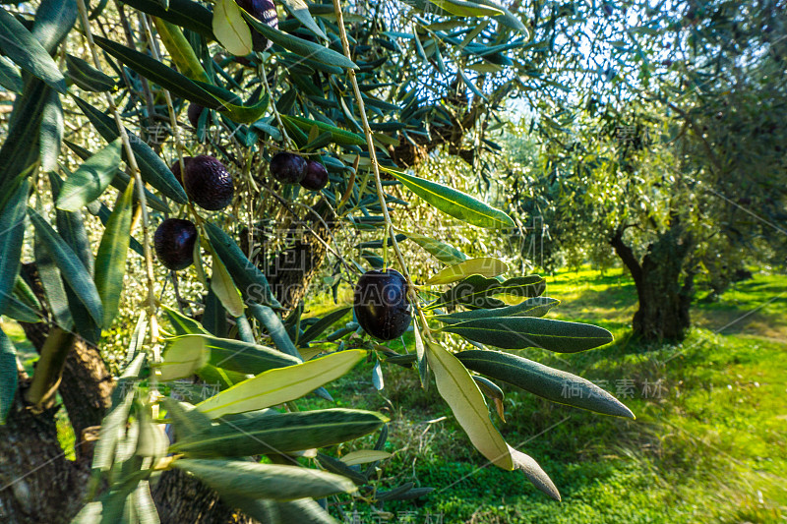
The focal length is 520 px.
**Is the narrow green leaf seen at (279, 433) nearer to the camera than the ripe dark olive seen at (383, 304), or the other way round? Use a full sentence.**
Comparing the ripe dark olive seen at (383, 304) and the narrow green leaf seen at (279, 433), the smaller distance from the camera belongs to the narrow green leaf.

**Between the point at (192, 450) and the point at (565, 332), how much farther out is the latter? No need to be exact. Use a full sentence.**
Behind the point at (192, 450), at a greater camera distance, sits the point at (565, 332), by 4 centimetres.

**Does the point at (194, 349) or the point at (13, 197) sit farther from the camera? Use a full sentence.**
When the point at (194, 349) and the point at (13, 197) are compared by camera distance, the farther is the point at (13, 197).

